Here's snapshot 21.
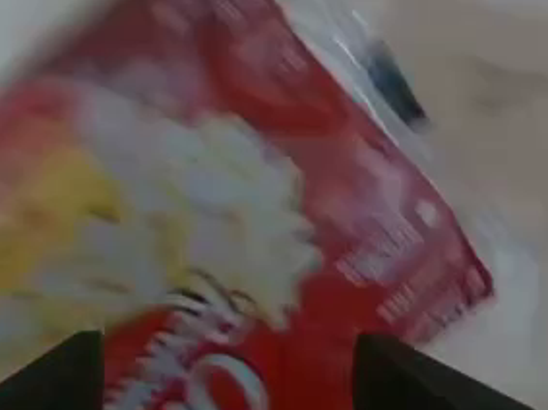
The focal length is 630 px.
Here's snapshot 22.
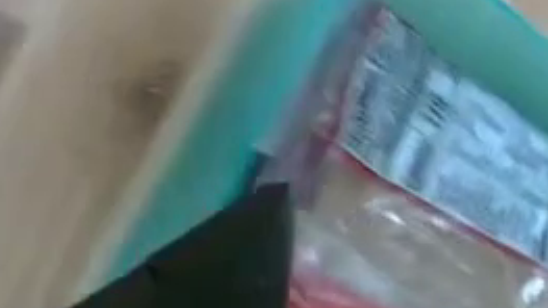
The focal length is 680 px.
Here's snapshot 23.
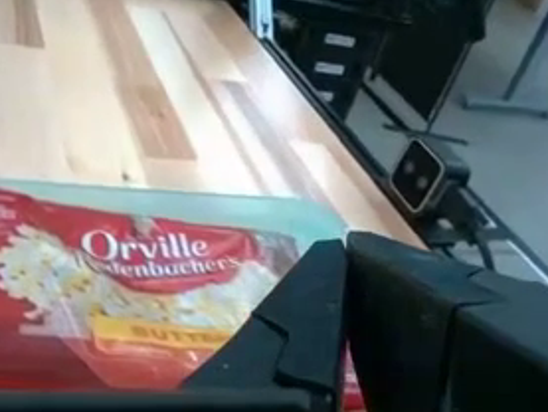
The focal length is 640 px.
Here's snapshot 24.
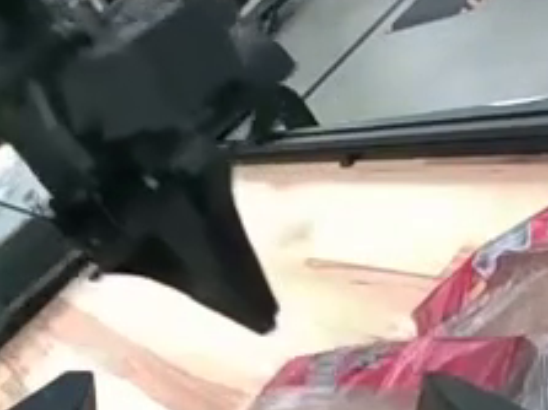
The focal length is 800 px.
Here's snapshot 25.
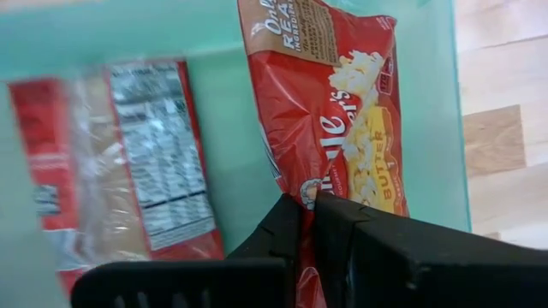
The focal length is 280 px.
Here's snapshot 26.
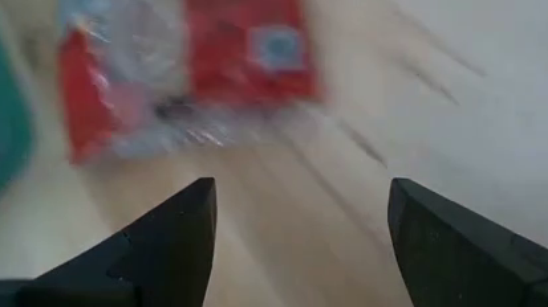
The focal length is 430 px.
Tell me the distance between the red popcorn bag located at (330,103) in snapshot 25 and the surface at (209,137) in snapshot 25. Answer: Somewhere around 4 inches.
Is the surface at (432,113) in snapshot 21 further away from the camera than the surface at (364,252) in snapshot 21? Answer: yep
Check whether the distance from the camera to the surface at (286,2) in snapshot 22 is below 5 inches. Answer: nope
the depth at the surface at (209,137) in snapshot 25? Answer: The surface at (209,137) in snapshot 25 sits about 7 inches away.
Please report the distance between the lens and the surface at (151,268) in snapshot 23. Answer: The camera is 10 inches from the surface at (151,268) in snapshot 23.
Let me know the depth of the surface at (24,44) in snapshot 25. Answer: The surface at (24,44) in snapshot 25 sits about 7 inches away.
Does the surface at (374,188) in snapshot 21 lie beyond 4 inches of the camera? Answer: yep
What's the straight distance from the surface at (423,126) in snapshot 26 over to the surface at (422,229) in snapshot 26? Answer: The distance is about 2 inches.
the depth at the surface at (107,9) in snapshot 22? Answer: Depth: 8 inches.
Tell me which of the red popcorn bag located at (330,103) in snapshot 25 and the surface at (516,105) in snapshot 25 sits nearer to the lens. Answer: The red popcorn bag located at (330,103) in snapshot 25 is in front.
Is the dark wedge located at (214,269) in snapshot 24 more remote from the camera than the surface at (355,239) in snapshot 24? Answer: nope
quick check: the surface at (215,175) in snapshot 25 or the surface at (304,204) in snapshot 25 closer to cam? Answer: The surface at (304,204) in snapshot 25 is in front.
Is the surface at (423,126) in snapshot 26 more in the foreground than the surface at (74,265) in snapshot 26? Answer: nope
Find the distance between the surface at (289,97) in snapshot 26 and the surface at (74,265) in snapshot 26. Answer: 4 inches
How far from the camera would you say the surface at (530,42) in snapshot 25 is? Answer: 8 inches or so.
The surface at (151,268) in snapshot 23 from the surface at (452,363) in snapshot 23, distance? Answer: 8 inches or so.
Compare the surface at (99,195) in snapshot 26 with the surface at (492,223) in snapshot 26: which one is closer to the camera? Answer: Pretty sure it's the surface at (492,223) in snapshot 26.
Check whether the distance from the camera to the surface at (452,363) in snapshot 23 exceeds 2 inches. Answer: yep
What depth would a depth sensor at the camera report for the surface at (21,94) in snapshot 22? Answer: Looks like 8 inches.
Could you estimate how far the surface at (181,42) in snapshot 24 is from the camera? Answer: The camera is 12 inches from the surface at (181,42) in snapshot 24.
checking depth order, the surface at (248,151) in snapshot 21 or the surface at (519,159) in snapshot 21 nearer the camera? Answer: The closer one is the surface at (248,151) in snapshot 21.
